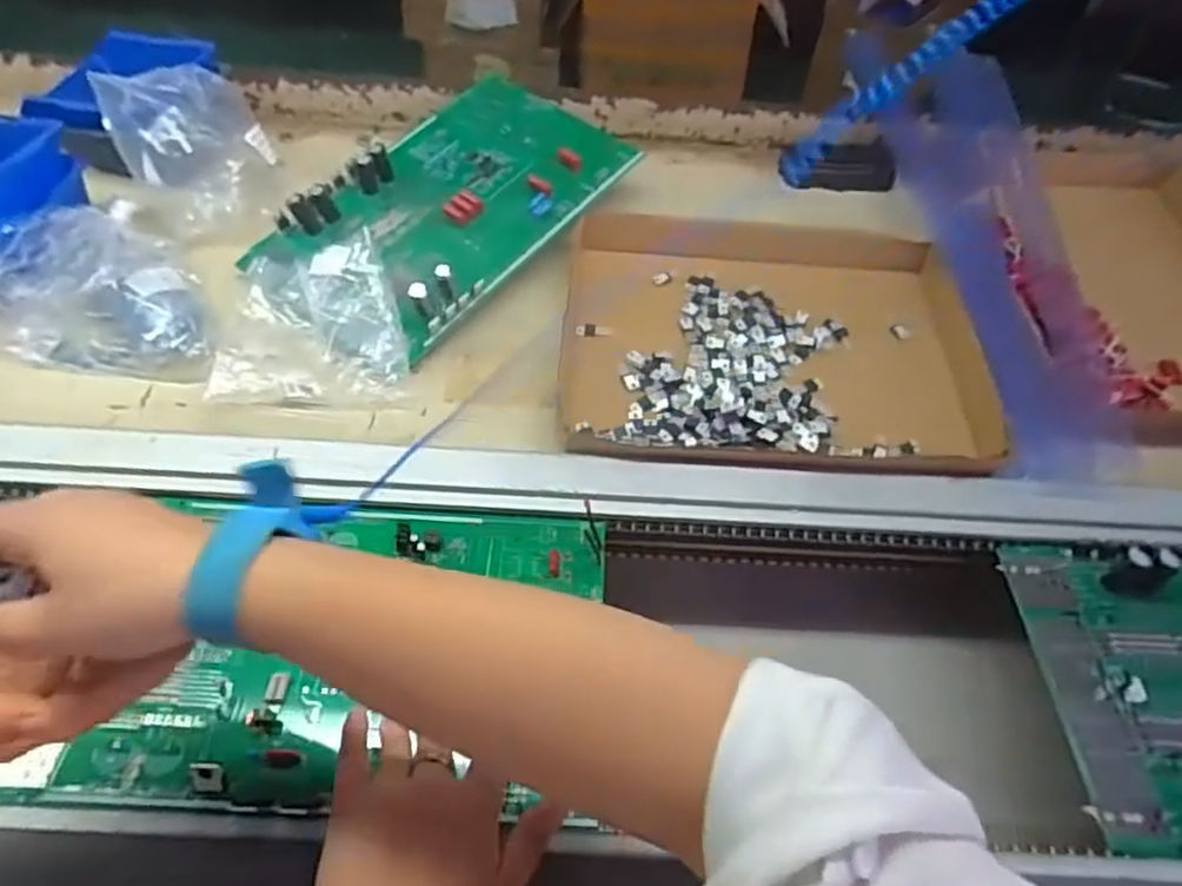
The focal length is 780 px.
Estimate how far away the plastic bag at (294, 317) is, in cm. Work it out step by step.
Endpoints: (209, 375), (410, 375)
Real span ≈ 15.2 cm
Apparent span = 410 − 209 = 201 px
Distance from the camera = focal length × real span ÷ apparent span = 780 × 15.2 ÷ 201 = 59.0 cm
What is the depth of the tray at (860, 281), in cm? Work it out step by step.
Endpoints: (562, 333), (987, 364)
Real span ≈ 34.0 cm
Apparent span = √((987 − 562)² + (364 − 333)²) = 426 px
Distance from the camera = focal length × real span ÷ apparent span = 780 × 34.0 ÷ 426 = 62.3 cm
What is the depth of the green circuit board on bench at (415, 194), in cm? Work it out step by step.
Endpoints: (238, 268), (640, 153)
Real span ≈ 35.5 cm
Apparent span = √((640 − 238)² + (268 − 153)²) = 418 px
Distance from the camera = focal length × real span ÷ apparent span = 780 × 35.5 ÷ 418 = 66.2 cm
